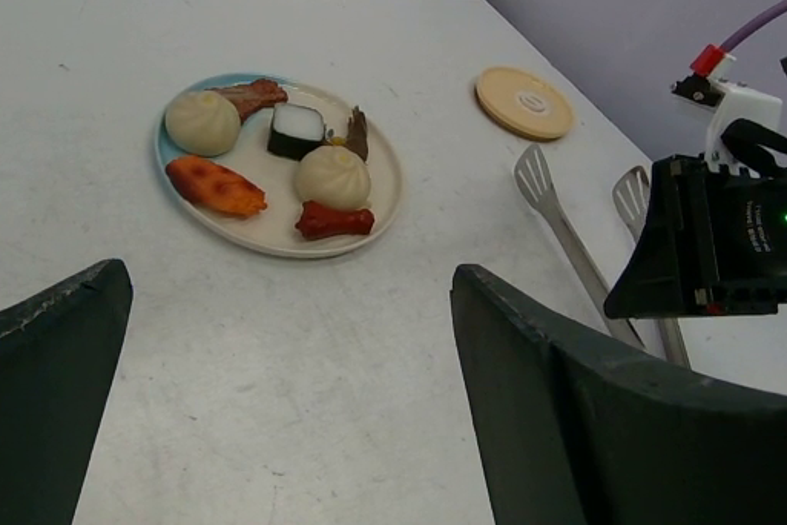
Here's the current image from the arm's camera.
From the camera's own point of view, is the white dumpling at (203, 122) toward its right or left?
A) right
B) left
B
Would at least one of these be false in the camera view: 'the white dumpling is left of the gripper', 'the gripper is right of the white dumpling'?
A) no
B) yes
A
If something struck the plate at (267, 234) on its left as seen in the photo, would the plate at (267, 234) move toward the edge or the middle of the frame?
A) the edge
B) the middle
B
